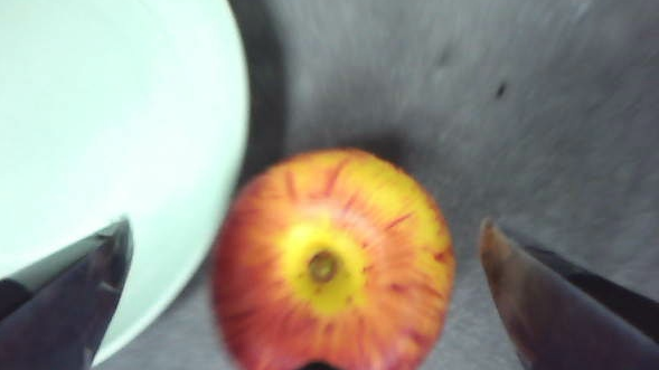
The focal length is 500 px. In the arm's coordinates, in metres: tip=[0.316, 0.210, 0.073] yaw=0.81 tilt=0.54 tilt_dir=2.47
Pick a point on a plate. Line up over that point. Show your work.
Plate: at (97, 92)
Going straight down, the gripper lands at: (309, 233)
Error right in the image: about -0.089 m
Error up in the image: about 0.054 m
Image right, in the arm's axes = (cos(yaw), sin(yaw)) = (cos(0.81), sin(0.81)) = (0.689, 0.724)
Image up, in the arm's axes = (-sin(yaw), cos(yaw)) = (-0.724, 0.689)
Move = error right * image right + error up * image up = -0.089 * (0.689, 0.724) + 0.054 * (-0.724, 0.689) = (-0.100, -0.027) m
Target = tip + move = (0.316, 0.210) + (-0.100, -0.027) = (0.216, 0.183) m
Length of the move = sqrt((-0.100)^2 + (-0.027)^2) = 0.104 m
Lined up already (within 0.02 m)? 0.104 >= 0.02, so no
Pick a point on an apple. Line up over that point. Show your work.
Apple: at (335, 265)
Going straight down, the gripper lands at: (309, 233)
Error right in the image: about 0.008 m
Error up in the image: about -0.008 m
Image right, in the arm's axes = (cos(yaw), sin(yaw)) = (cos(0.81), sin(0.81)) = (0.689, 0.724)
Image up, in the arm's axes = (-sin(yaw), cos(yaw)) = (-0.724, 0.689)
Move = error right * image right + error up * image up = 0.008 * (0.689, 0.724) + (-0.008) * (-0.724, 0.689) = (0.011, 0.000) m
Target = tip + move = (0.316, 0.210) + (0.011, 0.000) = (0.327, 0.210) m
Length of the move = sqrt(0.011^2 + 0.000^2) = 0.011 m
Lined up already (within 0.02 m)? 0.011 < 0.02, so yes
